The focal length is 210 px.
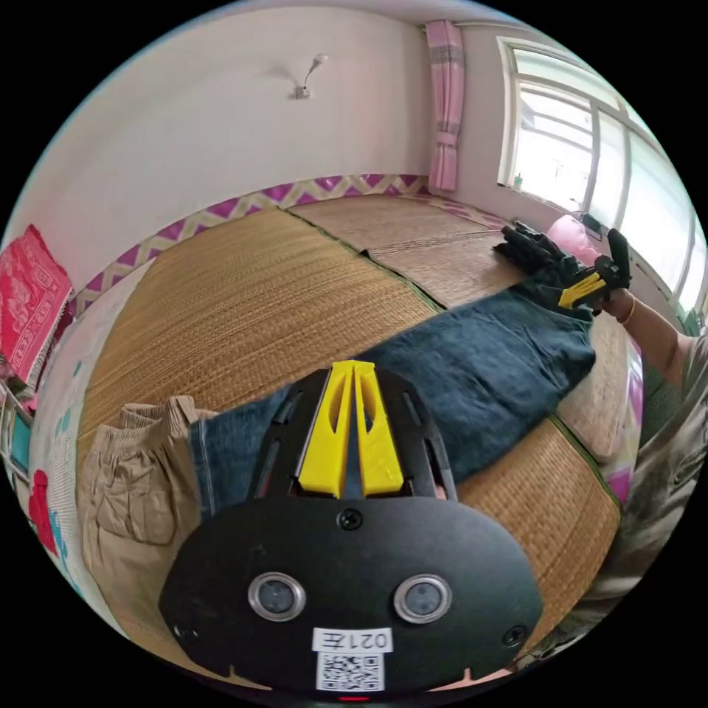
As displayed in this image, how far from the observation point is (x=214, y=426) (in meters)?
0.220

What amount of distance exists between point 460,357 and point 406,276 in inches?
12.30

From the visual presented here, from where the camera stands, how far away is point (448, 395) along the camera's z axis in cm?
30.4

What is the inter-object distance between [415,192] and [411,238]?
72.85 inches

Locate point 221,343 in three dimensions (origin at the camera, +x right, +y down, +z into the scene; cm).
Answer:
(-30.2, -3.8, 41.2)

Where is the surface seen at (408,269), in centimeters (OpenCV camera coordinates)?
(16.2, -27.6, 58.8)

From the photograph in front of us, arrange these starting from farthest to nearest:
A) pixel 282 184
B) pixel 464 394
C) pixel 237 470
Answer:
1. pixel 282 184
2. pixel 464 394
3. pixel 237 470

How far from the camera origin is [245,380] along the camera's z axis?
1.143ft

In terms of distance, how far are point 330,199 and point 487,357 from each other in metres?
1.928

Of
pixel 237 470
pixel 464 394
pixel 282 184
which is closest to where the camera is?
pixel 237 470

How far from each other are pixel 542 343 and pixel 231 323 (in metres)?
0.769

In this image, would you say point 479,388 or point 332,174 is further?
point 332,174

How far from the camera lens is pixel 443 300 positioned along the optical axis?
48.3cm

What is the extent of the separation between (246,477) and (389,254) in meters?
0.720

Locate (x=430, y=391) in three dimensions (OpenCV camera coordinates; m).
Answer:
(0.116, 0.049, 0.308)

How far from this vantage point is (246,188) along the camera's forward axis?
1.193 metres

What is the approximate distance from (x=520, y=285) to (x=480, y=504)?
2.101 feet

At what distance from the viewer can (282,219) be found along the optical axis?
1104 mm

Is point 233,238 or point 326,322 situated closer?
point 326,322

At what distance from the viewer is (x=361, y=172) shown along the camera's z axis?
5.030 ft

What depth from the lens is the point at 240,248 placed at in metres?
0.812

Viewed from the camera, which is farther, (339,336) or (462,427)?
(339,336)

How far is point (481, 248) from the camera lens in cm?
76.8
